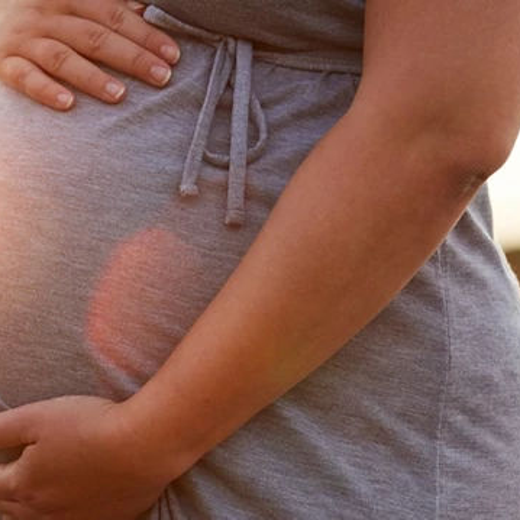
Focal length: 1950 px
grip width for the drawstring knot:
42 millimetres
the drawstring knot max extent:
110 millimetres
